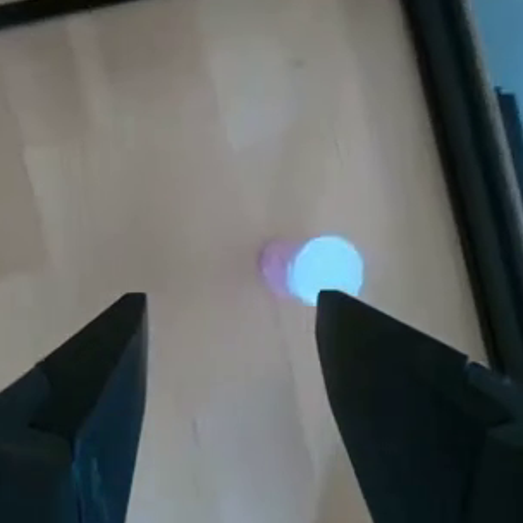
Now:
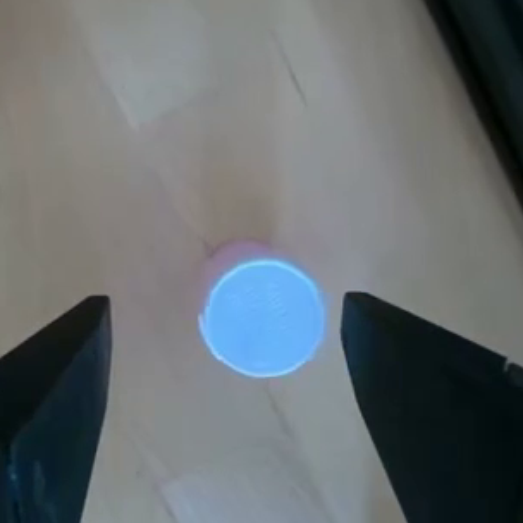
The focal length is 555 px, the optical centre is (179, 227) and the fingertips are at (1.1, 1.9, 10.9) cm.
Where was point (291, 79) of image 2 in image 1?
[335, 146]
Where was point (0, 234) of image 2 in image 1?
[124, 199]
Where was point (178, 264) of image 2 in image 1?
[239, 244]
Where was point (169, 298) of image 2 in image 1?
[228, 269]
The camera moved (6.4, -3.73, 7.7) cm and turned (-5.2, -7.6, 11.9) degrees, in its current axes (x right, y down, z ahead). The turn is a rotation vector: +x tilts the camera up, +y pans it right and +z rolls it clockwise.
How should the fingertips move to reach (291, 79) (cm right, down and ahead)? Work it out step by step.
Match in image 1: (335, 146)
Lens distortion: small
Corrected for the turn = (335, 146) rotated by (5.2, 7.6, -11.9) degrees = (394, 48)
Disparity in x = 394 - 291 = 103 px
Pixels from centre = 394 - 179 = 215 px
Depth = (focal length * move right - pixels from centre * move ahead) / disparity = (555 * 6.4 - 215 * 7.7) / 103 = (3552 - 1655.5) / 103 = 1896.5 / 103 = 18.4 cm
Right of the camera = (x - centre x) * depth / focal length = (291 - 179) * 18.4 / 555 = 3.7 cm
Down from the camera = (y - centre y) * depth / focal length = (79 - 227) * 18.4 / 555 = -4.9 cm
From the fingertips = (right, down, depth) - fingertips = (3.7, -4.9, 18.4) - (1.1, 1.9, 10.9) = (2.6, -6.8, 7.5) cm
Between the fingers? no
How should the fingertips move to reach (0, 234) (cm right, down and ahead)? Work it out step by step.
Match in image 1: (124, 199)
Lens distortion: small
Corrected for the turn = (124, 199) rotated by (5.2, 7.6, -11.9) degrees = (187, 153)
Disparity in x = 187 - 0 = 187 px
Pixels from centre = 187 - 179 = 8 px
Depth = (focal length * move right - pixels from centre * move ahead) / disparity = (555 * 6.4 - 8 * 7.7) / 187 = (3552 - 61.6) / 187 = 3490.4 / 187 = 18.7 cm
Right of the camera = (x - centre x) * depth / focal length = (0 - 179) * 18.7 / 555 = -6.0 cm
Down from the camera = (y - centre y) * depth / focal length = (234 - 227) * 18.7 / 555 = 0.2 cm
From the fingertips = (right, down, depth) - fingertips = (-6.0, 0.2, 18.7) - (1.1, 1.9, 10.9) = (-7.1, -1.7, 7.8) cm
Between the fingers? no
